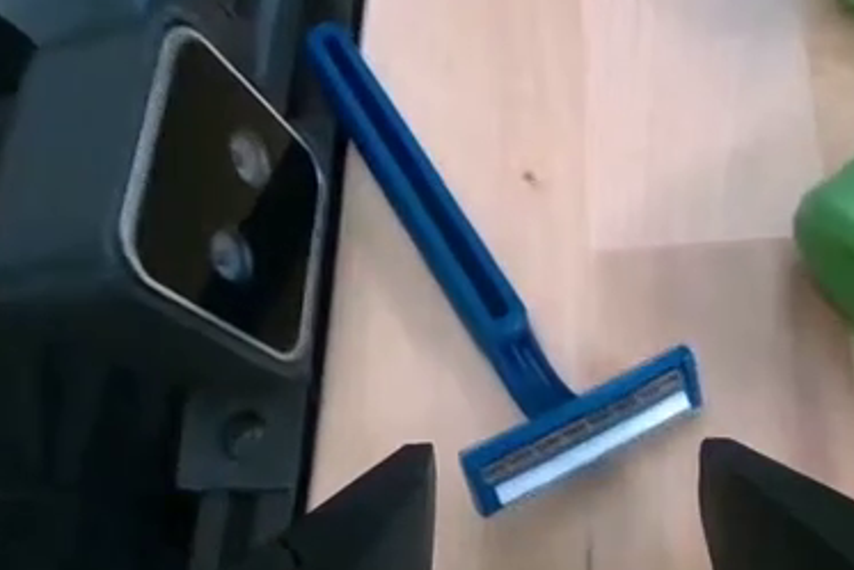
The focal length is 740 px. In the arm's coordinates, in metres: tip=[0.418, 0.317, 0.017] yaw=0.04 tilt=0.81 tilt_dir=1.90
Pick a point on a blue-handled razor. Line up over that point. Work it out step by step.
Blue-handled razor: at (582, 426)
Going straight down, the gripper lands at: (586, 470)
Offset right in the picture ≈ -0.001 m
Offset up in the picture ≈ 0.007 m
Picture right, in the arm's axes = (cos(yaw), sin(yaw)) = (cos(0.04), sin(0.04)) = (0.999, 0.040)
Picture up, in the arm's axes = (-sin(yaw), cos(yaw)) = (-0.040, 0.999)
Move = offset right * picture right + offset up * picture up = -0.001 * (0.999, 0.040) + 0.007 * (-0.040, 0.999) = (-0.001, 0.007) m
New position = tip + move = (0.418, 0.317) + (-0.001, 0.007) = (0.417, 0.324) m
Distance to move = sqrt((-0.001)^2 + 0.007^2) = 0.007 m
Lined up to begin with (within 0.02 m)? 0.007 < 0.02, so yes
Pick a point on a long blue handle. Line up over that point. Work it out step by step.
Long blue handle: at (481, 294)
Going straight down, the gripper lands at: (586, 470)
Offset right in the picture ≈ -0.020 m
Offset up in the picture ≈ 0.036 m
Picture right, in the arm's axes = (cos(yaw), sin(yaw)) = (cos(0.04), sin(0.04)) = (0.999, 0.040)
Picture up, in the arm's axes = (-sin(yaw), cos(yaw)) = (-0.040, 0.999)
Move = offset right * picture right + offset up * picture up = -0.020 * (0.999, 0.040) + 0.036 * (-0.040, 0.999) = (-0.021, 0.035) m
New position = tip + move = (0.418, 0.317) + (-0.021, 0.035) = (0.397, 0.352) m
Distance to move = sqrt((-0.021)^2 + 0.035^2) = 0.041 m
Lined up to begin with (within 0.02 m)? 0.041 >= 0.02, so no
